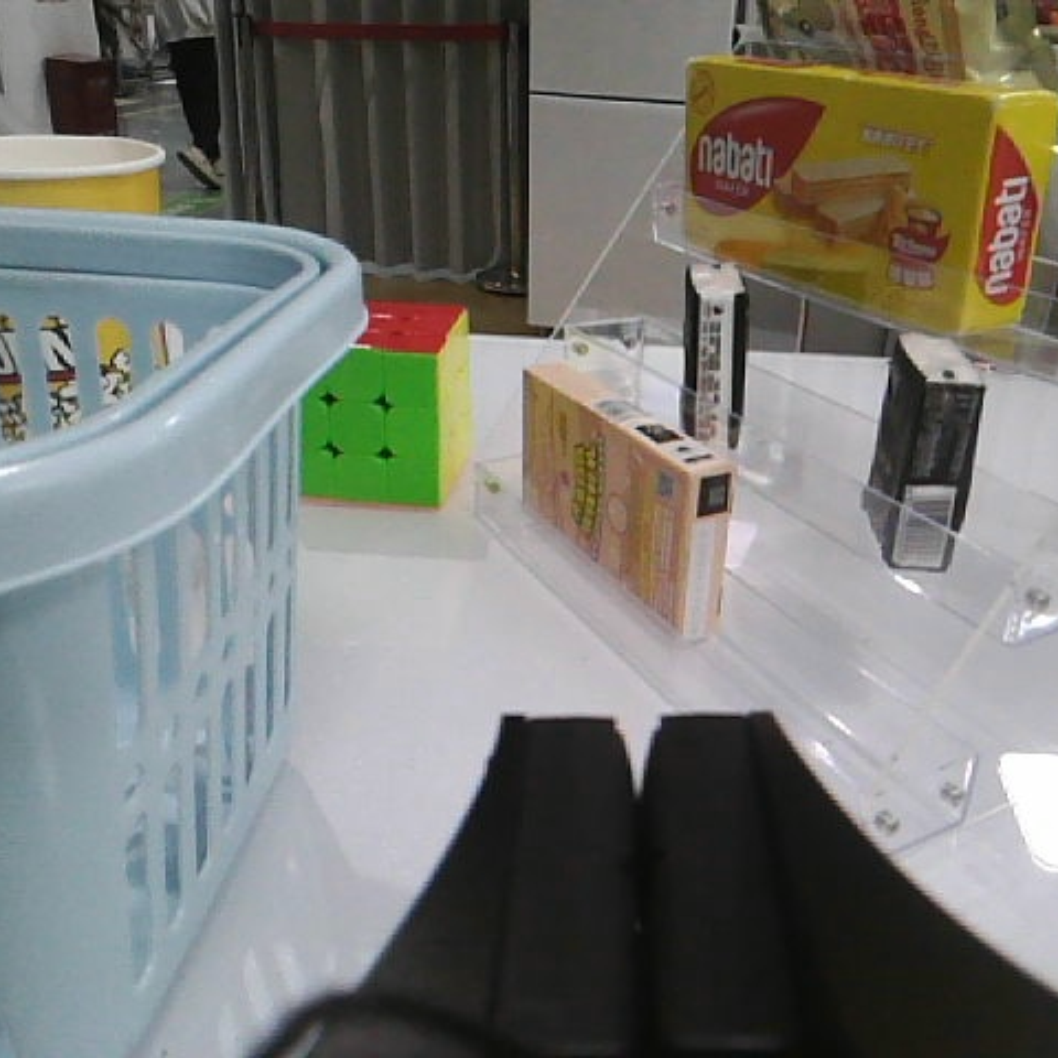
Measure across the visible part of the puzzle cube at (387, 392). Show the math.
Physical size: about 11.7 cm
Endpoints: (387, 303), (387, 503)
Apparent size = 503 - 303 = 200 px
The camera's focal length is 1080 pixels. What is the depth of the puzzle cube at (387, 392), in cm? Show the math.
Depth = focal length * physical size / apparent size = 1080 * 11.7 / 200 = 63.2 cm
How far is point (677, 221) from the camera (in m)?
0.572
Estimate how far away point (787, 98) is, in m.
0.485
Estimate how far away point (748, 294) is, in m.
0.537
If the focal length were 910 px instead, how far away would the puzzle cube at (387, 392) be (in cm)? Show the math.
Depth = focal length * physical size / apparent size = 910 * 11.7 / 200 = 53.2 cm
